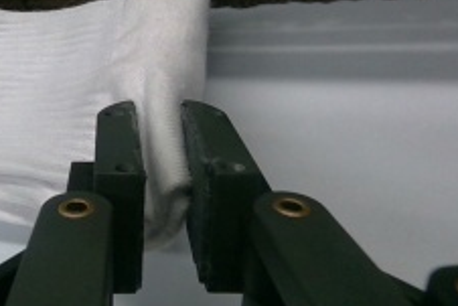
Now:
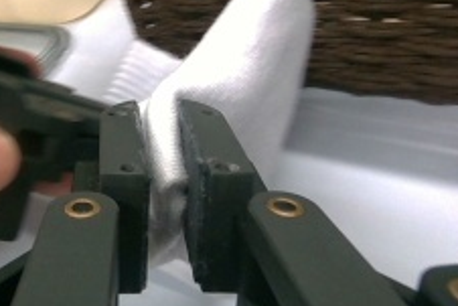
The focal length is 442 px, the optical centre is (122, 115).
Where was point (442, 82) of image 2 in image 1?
out of view
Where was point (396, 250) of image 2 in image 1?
hidden
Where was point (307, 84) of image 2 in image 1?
hidden
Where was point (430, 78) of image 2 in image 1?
out of view
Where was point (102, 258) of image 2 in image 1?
on the gripper
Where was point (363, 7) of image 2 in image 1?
out of view
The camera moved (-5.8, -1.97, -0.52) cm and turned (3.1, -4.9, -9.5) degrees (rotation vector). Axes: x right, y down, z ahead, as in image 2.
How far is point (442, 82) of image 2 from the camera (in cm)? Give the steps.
Match in image 1: out of view, so can't triangulate
Depth ≈ 16.8 cm
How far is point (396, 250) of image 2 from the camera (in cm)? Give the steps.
Match in image 1: hidden, so can't triangulate
Depth ≈ 14.1 cm
